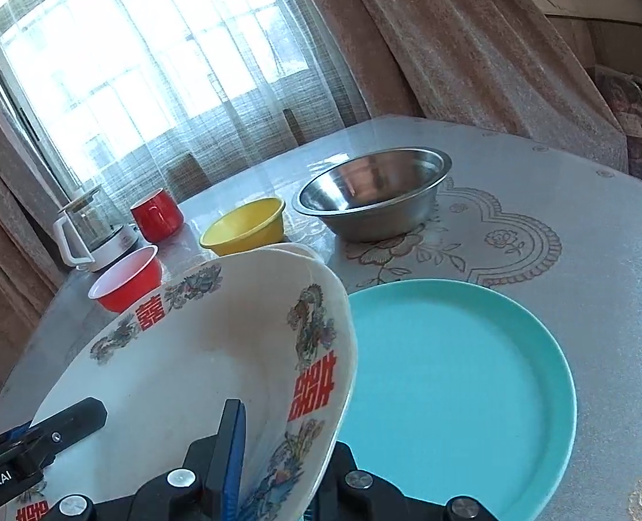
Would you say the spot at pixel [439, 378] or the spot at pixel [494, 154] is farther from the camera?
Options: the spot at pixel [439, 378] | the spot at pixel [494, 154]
the spot at pixel [494, 154]
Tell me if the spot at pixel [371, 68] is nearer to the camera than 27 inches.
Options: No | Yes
No
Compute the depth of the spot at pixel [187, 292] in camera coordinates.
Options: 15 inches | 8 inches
8 inches
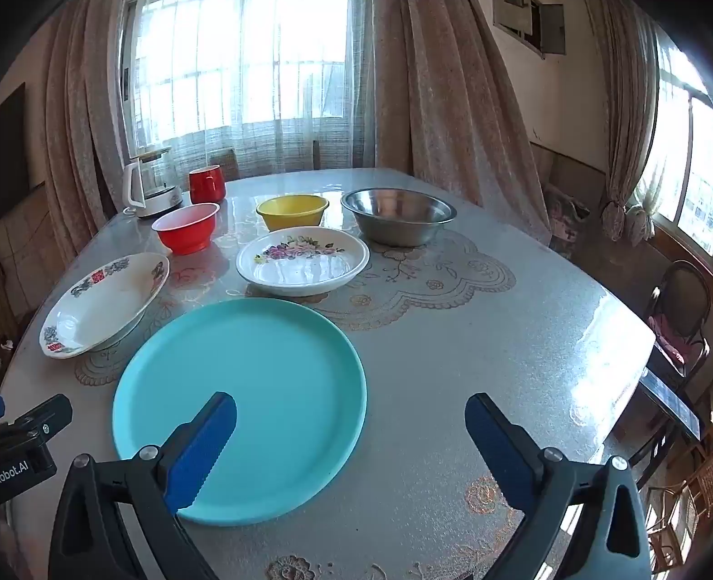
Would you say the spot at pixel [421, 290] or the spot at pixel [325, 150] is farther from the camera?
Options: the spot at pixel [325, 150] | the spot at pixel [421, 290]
the spot at pixel [325, 150]
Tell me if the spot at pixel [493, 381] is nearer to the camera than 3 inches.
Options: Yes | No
No
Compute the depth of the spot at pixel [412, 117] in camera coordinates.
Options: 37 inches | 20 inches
37 inches
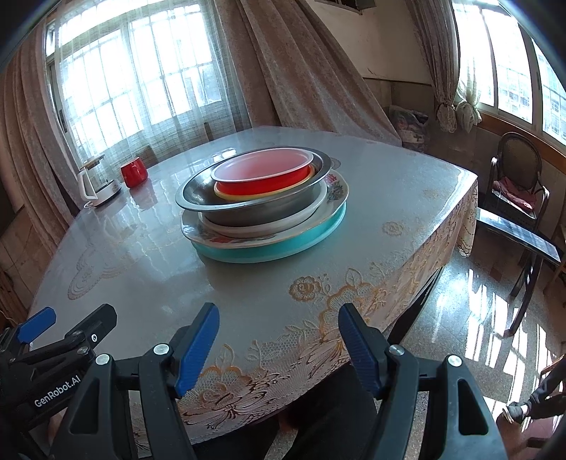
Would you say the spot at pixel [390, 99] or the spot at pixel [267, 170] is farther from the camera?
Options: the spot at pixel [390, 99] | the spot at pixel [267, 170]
the spot at pixel [390, 99]
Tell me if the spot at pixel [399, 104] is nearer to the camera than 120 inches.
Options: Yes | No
Yes
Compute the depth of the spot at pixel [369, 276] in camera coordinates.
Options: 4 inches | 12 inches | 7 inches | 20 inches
7 inches
